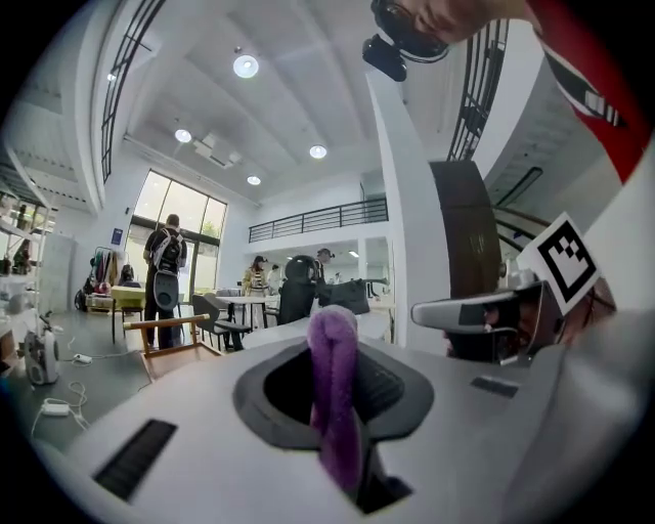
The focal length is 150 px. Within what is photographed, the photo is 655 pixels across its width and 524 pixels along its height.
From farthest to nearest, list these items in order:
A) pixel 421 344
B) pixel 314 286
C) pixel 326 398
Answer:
pixel 314 286
pixel 421 344
pixel 326 398

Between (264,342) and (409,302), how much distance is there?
49.7cm

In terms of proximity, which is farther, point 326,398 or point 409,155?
point 409,155

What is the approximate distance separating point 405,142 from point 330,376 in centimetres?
61.0

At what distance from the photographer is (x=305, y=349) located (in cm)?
8.3

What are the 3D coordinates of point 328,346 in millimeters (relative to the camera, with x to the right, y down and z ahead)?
(-1, 49, 83)

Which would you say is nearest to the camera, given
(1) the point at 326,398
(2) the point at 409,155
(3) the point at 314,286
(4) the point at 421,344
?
(1) the point at 326,398

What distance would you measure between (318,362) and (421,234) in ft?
1.212

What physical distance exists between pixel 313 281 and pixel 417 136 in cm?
86.8

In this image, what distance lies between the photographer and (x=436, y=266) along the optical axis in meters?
0.314

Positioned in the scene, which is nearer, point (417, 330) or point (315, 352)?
point (315, 352)

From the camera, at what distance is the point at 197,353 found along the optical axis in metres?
0.438

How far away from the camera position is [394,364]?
65 mm

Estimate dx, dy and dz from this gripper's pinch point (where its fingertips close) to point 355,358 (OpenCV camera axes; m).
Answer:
(0.008, 0.004, -0.029)

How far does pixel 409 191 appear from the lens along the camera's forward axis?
0.371 meters

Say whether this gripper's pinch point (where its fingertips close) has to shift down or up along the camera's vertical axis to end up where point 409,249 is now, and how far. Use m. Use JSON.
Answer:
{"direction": "up", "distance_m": 0.084}

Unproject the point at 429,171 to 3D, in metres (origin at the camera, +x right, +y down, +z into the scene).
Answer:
(0.280, -0.254, 0.351)

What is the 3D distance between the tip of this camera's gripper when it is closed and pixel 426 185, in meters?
0.435

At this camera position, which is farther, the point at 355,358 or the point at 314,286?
the point at 314,286

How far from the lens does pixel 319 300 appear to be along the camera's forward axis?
98.0 cm

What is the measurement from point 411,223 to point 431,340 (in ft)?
0.929

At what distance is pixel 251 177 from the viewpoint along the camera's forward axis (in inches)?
184.76

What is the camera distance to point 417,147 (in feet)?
1.240

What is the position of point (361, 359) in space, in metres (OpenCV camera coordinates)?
(0.019, 0.057, 0.080)

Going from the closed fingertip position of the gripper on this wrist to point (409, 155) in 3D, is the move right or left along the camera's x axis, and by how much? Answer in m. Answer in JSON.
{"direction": "right", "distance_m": 0.239}

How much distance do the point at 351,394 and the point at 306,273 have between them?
0.837 meters

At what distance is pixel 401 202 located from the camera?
1.245 ft
